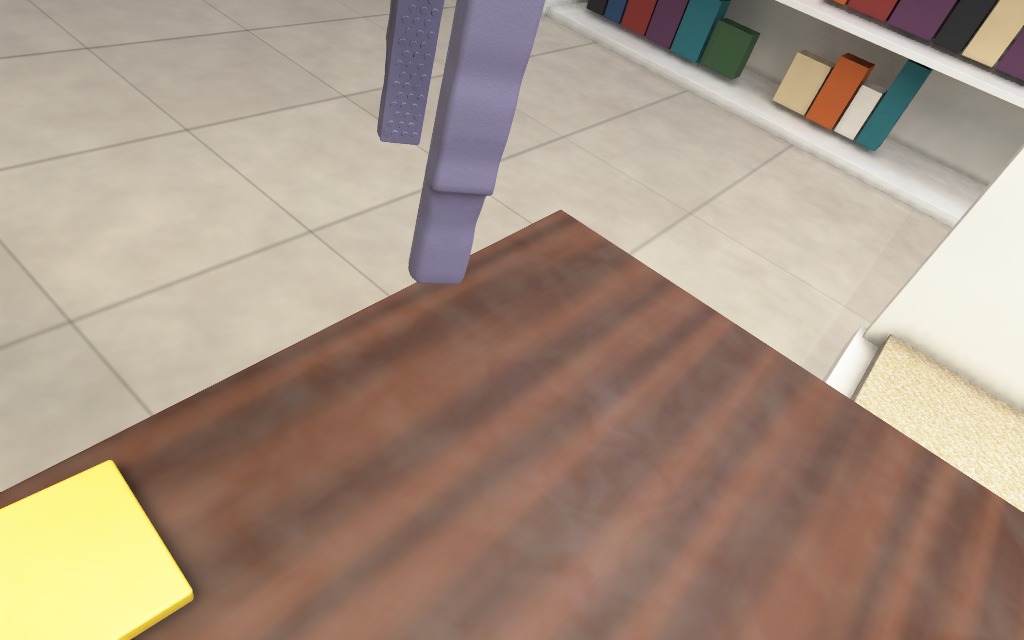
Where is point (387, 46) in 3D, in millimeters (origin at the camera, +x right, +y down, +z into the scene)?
(-48, -105, 244)

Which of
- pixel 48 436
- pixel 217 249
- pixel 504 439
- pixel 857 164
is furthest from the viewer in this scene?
pixel 857 164

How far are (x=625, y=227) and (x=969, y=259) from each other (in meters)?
1.256

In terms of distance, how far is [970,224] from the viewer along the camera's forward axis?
35.74 inches

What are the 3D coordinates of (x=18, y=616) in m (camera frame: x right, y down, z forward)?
(-0.211, 0.127, 0.270)

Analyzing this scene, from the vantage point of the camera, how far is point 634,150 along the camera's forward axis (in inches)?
101.78

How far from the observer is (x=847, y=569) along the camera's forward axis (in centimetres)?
40.1

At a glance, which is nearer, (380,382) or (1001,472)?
(380,382)

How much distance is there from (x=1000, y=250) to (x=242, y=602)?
3.414 feet

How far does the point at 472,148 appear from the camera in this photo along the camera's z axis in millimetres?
171

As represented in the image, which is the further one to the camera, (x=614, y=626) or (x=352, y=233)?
(x=352, y=233)

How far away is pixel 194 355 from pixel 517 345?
109.1 cm

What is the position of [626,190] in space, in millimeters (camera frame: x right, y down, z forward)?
(419, -474, 2320)

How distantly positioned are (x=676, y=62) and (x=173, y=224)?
2.739 meters

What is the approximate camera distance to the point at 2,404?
1.156 metres

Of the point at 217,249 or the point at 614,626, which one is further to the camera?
the point at 217,249

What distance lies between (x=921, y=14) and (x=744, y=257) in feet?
5.110

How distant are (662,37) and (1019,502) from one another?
3185 millimetres

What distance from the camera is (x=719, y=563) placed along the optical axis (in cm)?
38.3

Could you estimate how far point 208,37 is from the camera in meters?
2.418

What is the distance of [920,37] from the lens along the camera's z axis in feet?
9.033

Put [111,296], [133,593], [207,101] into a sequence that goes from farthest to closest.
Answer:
1. [207,101]
2. [111,296]
3. [133,593]

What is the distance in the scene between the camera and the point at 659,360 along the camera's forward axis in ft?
1.656
